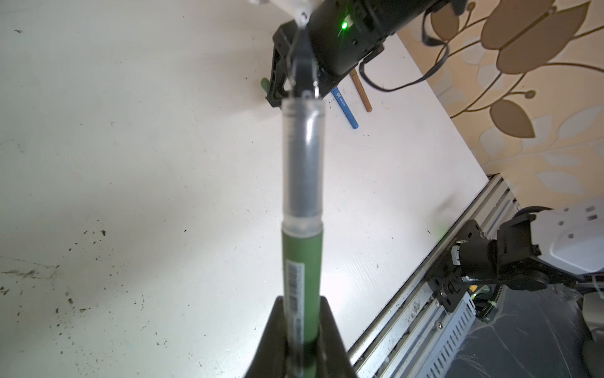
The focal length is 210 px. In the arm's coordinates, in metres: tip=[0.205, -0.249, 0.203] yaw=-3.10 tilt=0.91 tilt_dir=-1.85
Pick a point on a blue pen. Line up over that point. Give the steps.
Blue pen: at (344, 109)
Where the gripper would land: (239, 291)
Gap right in the picture ≈ 0.164 m
Gap up in the picture ≈ 0.294 m
Picture right, in the arm's axes = (cos(yaw), sin(yaw)) = (cos(-3.10), sin(-3.10)) = (-0.999, -0.042)
Picture up, in the arm's axes = (-sin(yaw), cos(yaw)) = (0.042, -0.999)
Move = gap right × picture right + gap up × picture up = 0.164 × (-0.999, -0.042) + 0.294 × (0.042, -0.999) = (-0.151, -0.301) m
New position = tip + move = (0.205, -0.249) + (-0.151, -0.301) = (0.054, -0.550) m
Distance to move = √((-0.151)² + (-0.301)²) = 0.337 m
Lined up already (within 0.02 m)? 0.337 ≥ 0.02, so no
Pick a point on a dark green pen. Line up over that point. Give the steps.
Dark green pen: at (300, 261)
Where the gripper would land: (239, 291)
Gap right in the picture ≈ -0.016 m (measured in the arm's xy plane; from this camera angle, the point appears right of the landing spot)
Gap up in the picture ≈ 0.017 m
Picture right, in the arm's axes = (cos(yaw), sin(yaw)) = (cos(-3.10), sin(-3.10)) = (-0.999, -0.042)
Picture up, in the arm's axes = (-sin(yaw), cos(yaw)) = (0.042, -0.999)
Move = gap right × picture right + gap up × picture up = -0.016 × (-0.999, -0.042) + 0.017 × (0.042, -0.999) = (0.017, -0.016) m
New position = tip + move = (0.205, -0.249) + (0.017, -0.016) = (0.222, -0.265) m
Distance to move = √(0.017² + (-0.016)²) = 0.023 m
Lined up already (within 0.02 m)? 0.023 ≥ 0.02, so no
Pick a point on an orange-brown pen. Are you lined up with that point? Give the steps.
Orange-brown pen: at (361, 93)
Where the gripper would land: (239, 291)
Gap right in the picture ≈ 0.208 m
Gap up in the picture ≈ 0.347 m
Picture right, in the arm's axes = (cos(yaw), sin(yaw)) = (cos(-3.10), sin(-3.10)) = (-0.999, -0.042)
Picture up, in the arm's axes = (-sin(yaw), cos(yaw)) = (0.042, -0.999)
Move = gap right × picture right + gap up × picture up = 0.208 × (-0.999, -0.042) + 0.347 × (0.042, -0.999) = (-0.193, -0.355) m
New position = tip + move = (0.205, -0.249) + (-0.193, -0.355) = (0.012, -0.604) m
Distance to move = √((-0.193)² + (-0.355)²) = 0.404 m
Lined up (within 0.02 m)? 0.404 ≥ 0.02, so no
